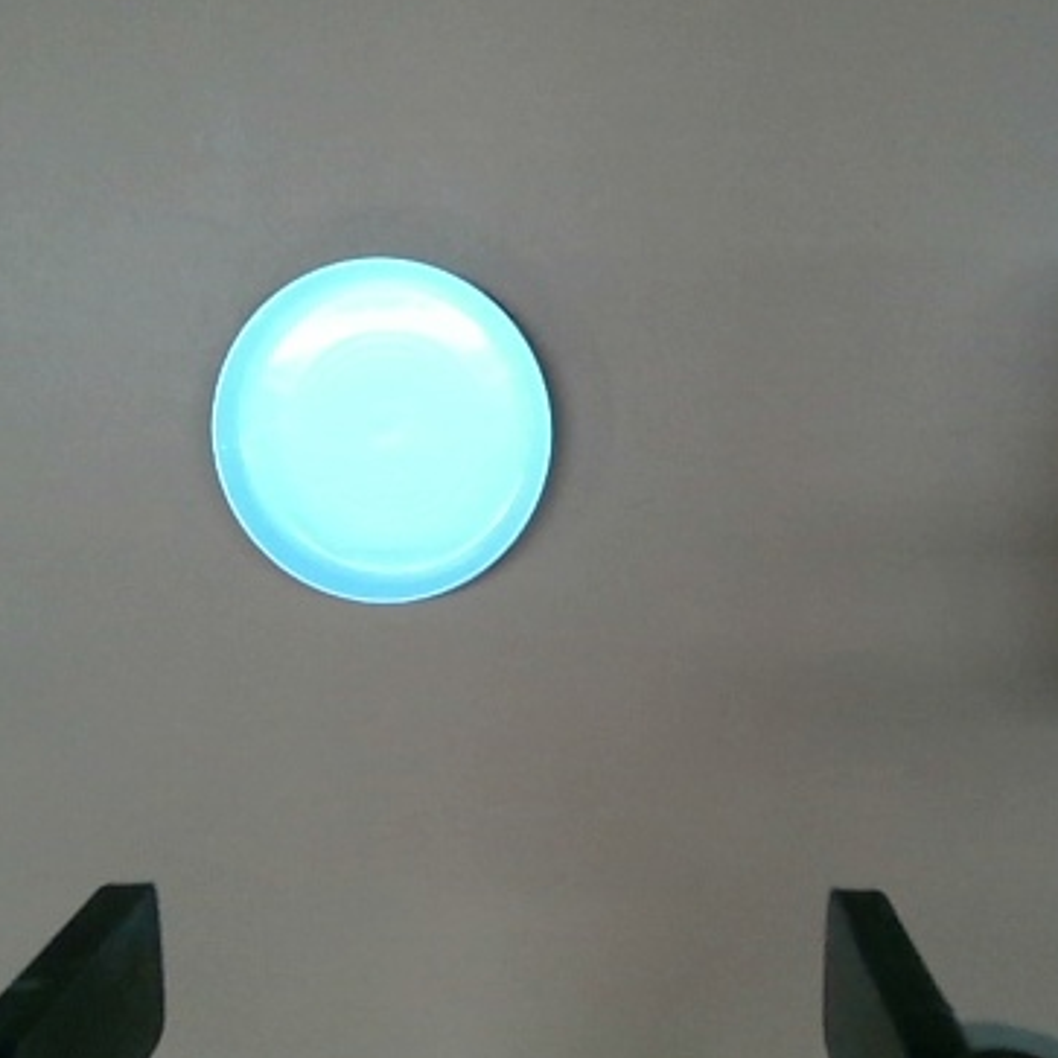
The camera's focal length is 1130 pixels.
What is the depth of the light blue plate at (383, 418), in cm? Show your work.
True size: about 18.6 cm
Opposite edges: (381, 257), (381, 601)
Size in the image = 601 - 257 = 344 px
Depth = focal length * true size / size in the image = 1130 * 18.6 / 344 = 61.1 cm
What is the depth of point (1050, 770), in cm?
62.6
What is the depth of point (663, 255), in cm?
60.6
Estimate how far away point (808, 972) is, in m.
0.649
